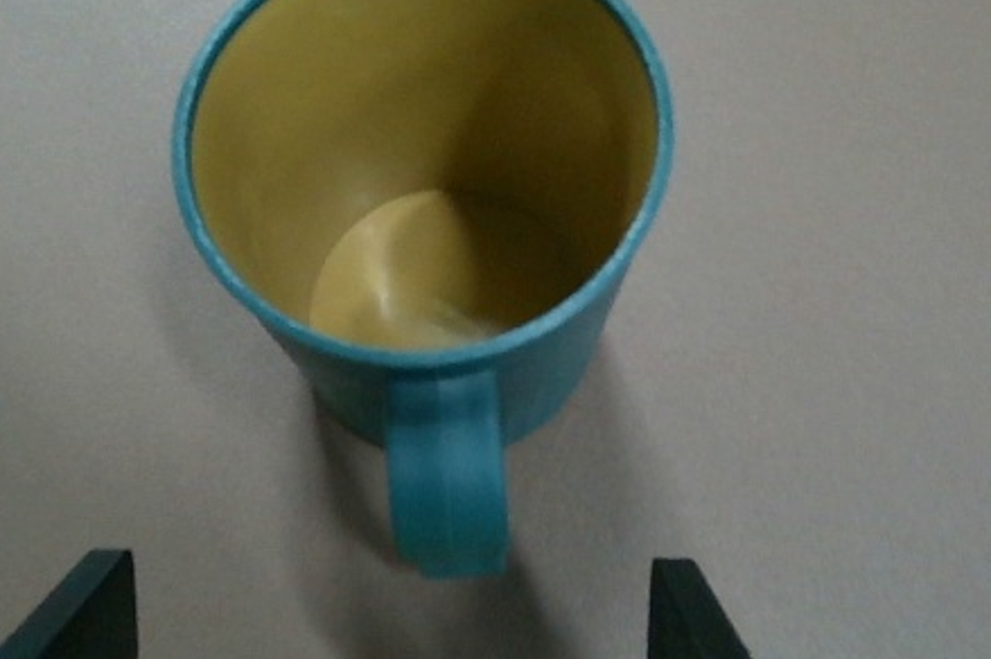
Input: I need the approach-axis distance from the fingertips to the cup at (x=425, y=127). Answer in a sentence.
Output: Counting only the direction the gripper points, the cup at (x=425, y=127) is ahead of the jaw tips by 5.6 cm.
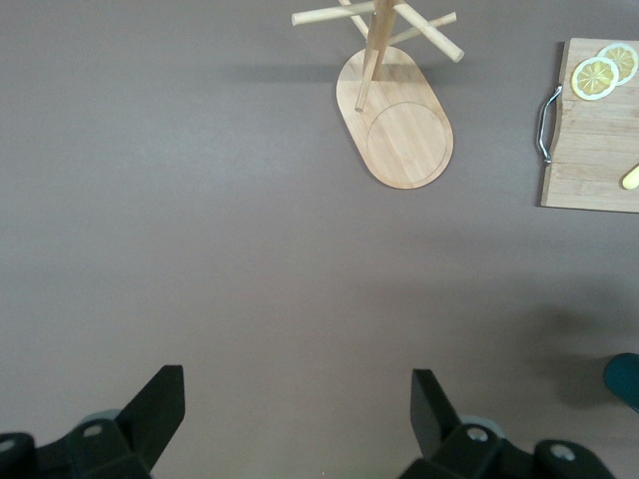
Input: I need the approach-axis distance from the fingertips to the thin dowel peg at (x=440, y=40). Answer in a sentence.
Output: Counting only the direction the gripper points, the thin dowel peg at (x=440, y=40) is ahead of the jaw tips by 17.0 cm.
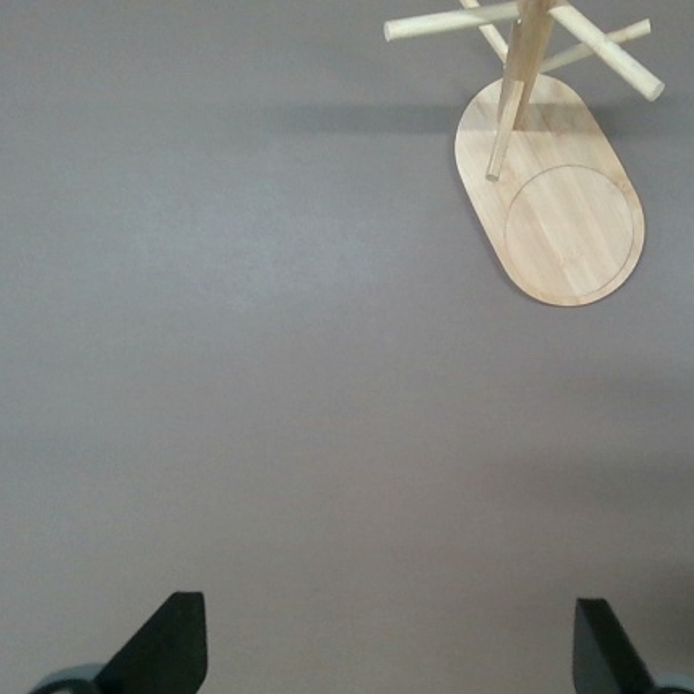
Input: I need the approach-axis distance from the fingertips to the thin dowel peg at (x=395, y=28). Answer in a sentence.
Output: Counting only the direction the gripper points, the thin dowel peg at (x=395, y=28) is ahead of the jaw tips by 22.2 cm.
